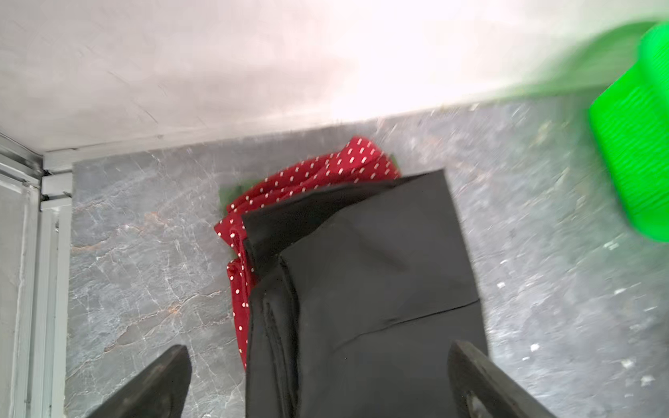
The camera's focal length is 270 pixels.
From where the picture was taken, the green skirt at column 227, row 196 is about 307 millimeters away.
The distance from the camera to pixel column 99, row 368 comes out to 247 millimeters.
Between pixel column 300, row 326 and pixel column 318, row 42, the object deeper in the scene is pixel column 318, row 42.
Ranking pixel column 157, row 411 and pixel column 421, row 272 by depth, the farther comes out as pixel column 421, row 272.
Pixel column 47, row 246 is at a depth of 279 millimeters.
